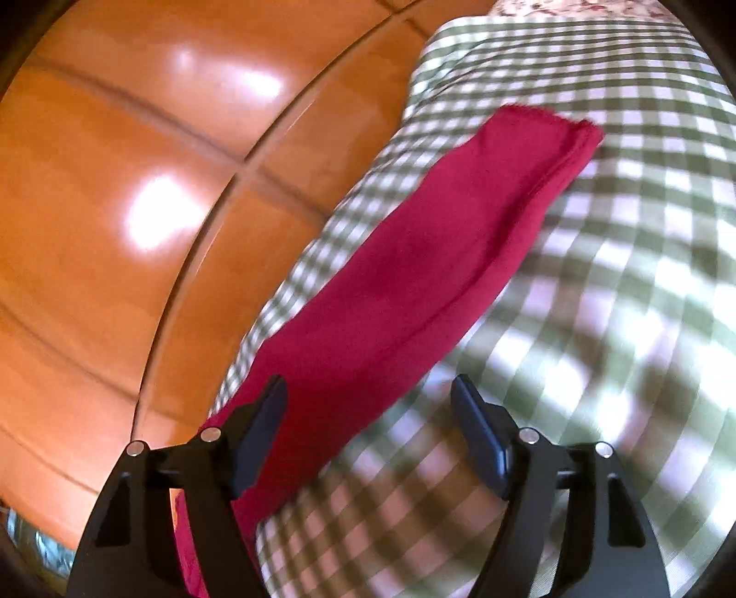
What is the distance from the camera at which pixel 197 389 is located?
0.355 m

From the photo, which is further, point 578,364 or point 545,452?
point 578,364

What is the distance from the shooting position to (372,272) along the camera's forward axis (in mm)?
181

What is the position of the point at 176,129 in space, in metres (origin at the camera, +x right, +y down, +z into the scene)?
(-0.230, -0.218, 0.235)

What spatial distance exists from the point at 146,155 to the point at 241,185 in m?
0.140

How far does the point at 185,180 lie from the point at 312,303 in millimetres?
242

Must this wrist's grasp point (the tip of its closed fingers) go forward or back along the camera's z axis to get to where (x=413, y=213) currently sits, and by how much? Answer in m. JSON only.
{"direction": "forward", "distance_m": 0.045}

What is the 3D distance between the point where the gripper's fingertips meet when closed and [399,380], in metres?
0.019

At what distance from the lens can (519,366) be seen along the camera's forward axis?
103 mm

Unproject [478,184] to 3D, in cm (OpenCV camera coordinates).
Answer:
(6.8, -7.6, 15.2)

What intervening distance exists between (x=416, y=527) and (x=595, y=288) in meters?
0.128

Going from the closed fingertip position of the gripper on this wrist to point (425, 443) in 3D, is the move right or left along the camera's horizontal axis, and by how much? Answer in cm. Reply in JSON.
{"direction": "right", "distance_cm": 2.6}

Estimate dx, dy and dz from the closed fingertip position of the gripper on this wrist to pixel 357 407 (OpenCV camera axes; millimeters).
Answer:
(-6, 16, 17)

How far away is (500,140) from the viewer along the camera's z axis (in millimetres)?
147

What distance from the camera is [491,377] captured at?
0.111m

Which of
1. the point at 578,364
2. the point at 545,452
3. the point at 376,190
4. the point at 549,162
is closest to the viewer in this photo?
the point at 545,452

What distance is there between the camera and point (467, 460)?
0.327 feet

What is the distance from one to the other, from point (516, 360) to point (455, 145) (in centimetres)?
17.5

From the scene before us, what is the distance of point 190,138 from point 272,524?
407 millimetres

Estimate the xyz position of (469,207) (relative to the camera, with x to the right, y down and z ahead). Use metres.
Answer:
(0.061, -0.060, 0.152)

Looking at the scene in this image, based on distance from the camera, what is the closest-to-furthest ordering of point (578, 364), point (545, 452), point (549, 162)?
point (545, 452) < point (578, 364) < point (549, 162)

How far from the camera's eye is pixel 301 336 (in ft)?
0.632

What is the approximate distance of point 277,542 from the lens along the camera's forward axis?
0.489 feet

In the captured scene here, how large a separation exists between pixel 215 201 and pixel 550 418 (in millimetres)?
369

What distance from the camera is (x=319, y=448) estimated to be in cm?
14.8

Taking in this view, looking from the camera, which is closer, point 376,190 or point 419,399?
point 419,399

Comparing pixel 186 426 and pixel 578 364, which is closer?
pixel 578 364
